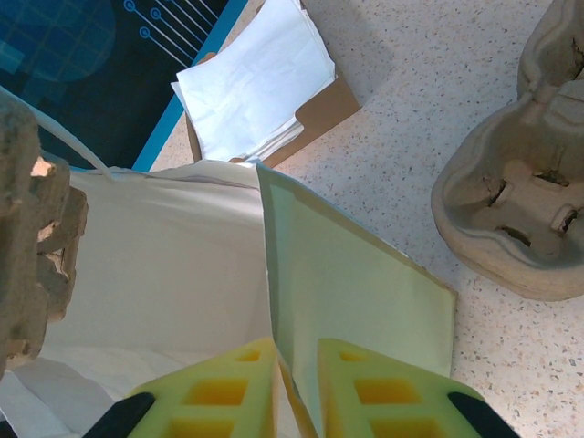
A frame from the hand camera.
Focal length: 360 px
So how far away from us is pixel <72, 319> in this picture (cm)? Roughly is fine.
roughly 23cm
Which of these two is further from the camera: pixel <165, 113>, pixel <452, 138>?
pixel <165, 113>
Give me the difference in range between pixel <195, 161> and pixel <25, 154>, the first being farther. Measure in cm. Roughly is fine.
roughly 40cm
Distance from pixel <165, 113> to pixel <278, 99> (cm)? Roughly is fine.
roughly 34cm
If you stretched a string from pixel <25, 154> straight to pixel <452, 138>, how long would it be (cm)? Roughly is fine.
roughly 35cm
Compute the depth of pixel <257, 90> in camera coordinates. Measure in cm. Roughly is fine.
roughly 45cm
